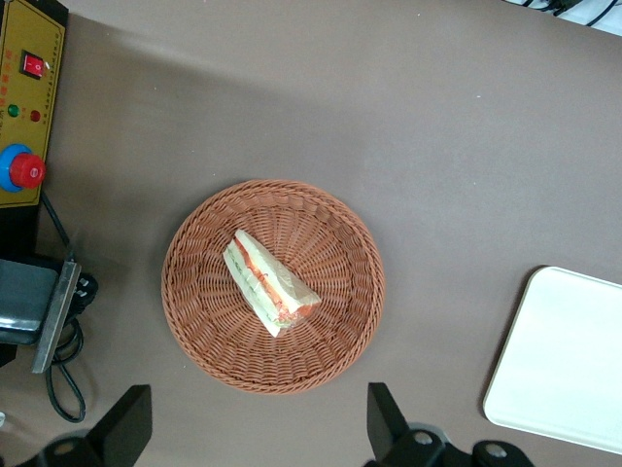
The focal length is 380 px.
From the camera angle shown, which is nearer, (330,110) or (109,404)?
(330,110)

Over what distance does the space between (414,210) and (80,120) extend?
18.93 inches

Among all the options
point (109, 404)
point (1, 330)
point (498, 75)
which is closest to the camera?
point (1, 330)

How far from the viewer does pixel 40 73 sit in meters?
0.46

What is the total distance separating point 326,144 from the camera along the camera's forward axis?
52.8cm

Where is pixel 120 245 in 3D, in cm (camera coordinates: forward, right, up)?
(53.5, -27.6, -1.0)

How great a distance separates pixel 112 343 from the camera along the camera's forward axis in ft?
1.82

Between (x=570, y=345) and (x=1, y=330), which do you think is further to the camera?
(x=570, y=345)

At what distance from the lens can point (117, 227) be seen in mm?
532

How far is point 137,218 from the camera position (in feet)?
1.74

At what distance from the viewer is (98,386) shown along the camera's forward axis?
22.18 inches

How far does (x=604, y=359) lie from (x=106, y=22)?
87.6cm

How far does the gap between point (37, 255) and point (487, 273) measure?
2.123ft

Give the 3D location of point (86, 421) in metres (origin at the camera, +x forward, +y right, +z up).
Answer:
(0.572, -0.346, -0.280)

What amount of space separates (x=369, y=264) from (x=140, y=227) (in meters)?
0.33

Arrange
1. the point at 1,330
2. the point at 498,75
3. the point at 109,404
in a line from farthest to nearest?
the point at 109,404
the point at 498,75
the point at 1,330

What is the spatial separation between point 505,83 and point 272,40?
1.082ft

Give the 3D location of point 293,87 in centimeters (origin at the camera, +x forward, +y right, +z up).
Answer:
(51.6, -2.7, 20.7)

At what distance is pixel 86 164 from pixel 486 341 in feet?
2.10

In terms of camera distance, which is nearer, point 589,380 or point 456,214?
point 456,214

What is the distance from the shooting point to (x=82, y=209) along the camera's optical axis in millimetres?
526

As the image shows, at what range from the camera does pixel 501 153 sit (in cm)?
54.0

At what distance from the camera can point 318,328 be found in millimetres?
547
